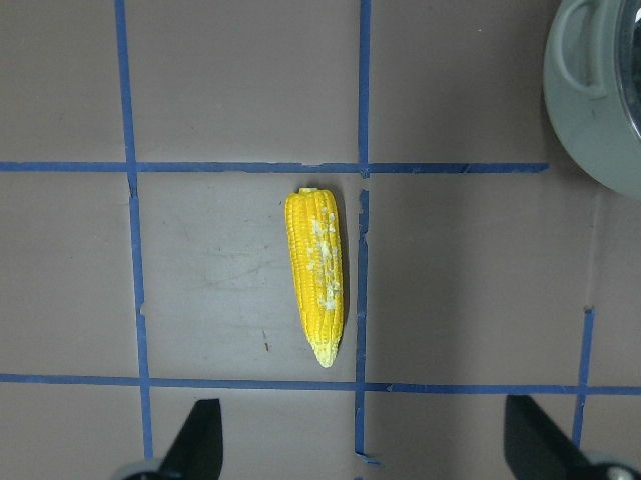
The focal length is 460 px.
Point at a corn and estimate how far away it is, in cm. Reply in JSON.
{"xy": [310, 209], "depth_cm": 44.9}
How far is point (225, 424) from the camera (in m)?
0.527
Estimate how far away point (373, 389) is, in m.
0.513
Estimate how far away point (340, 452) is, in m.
0.528
